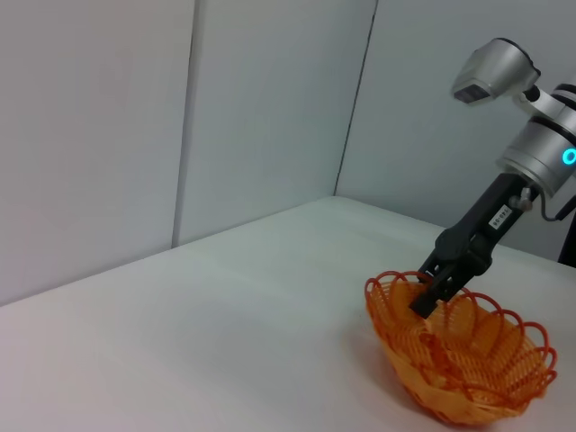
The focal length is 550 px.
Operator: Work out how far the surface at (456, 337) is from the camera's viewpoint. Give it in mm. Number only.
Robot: 463
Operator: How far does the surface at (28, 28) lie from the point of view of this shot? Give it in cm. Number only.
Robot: 36.0
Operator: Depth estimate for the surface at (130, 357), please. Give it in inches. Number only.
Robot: 15.0
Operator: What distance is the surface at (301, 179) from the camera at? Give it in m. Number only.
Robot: 0.779
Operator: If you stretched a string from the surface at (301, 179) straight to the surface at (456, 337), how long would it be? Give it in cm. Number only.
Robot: 37.2
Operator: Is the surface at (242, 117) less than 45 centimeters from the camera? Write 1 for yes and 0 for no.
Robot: 0
